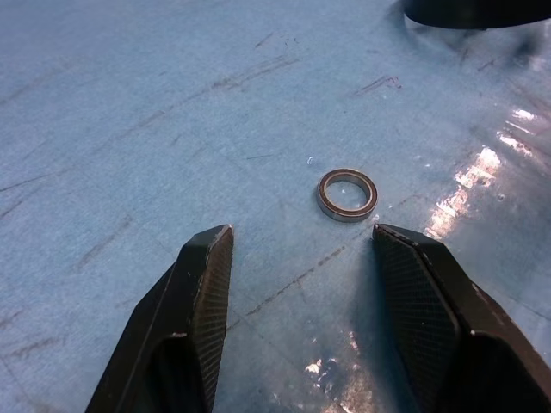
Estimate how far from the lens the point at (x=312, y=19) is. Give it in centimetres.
18.5
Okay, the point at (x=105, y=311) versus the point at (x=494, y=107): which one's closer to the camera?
point at (x=105, y=311)
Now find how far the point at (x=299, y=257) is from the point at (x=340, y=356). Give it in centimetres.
3.0
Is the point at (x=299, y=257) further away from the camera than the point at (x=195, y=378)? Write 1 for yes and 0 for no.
1
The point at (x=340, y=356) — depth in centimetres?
8.7
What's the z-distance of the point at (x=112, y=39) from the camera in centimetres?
16.7
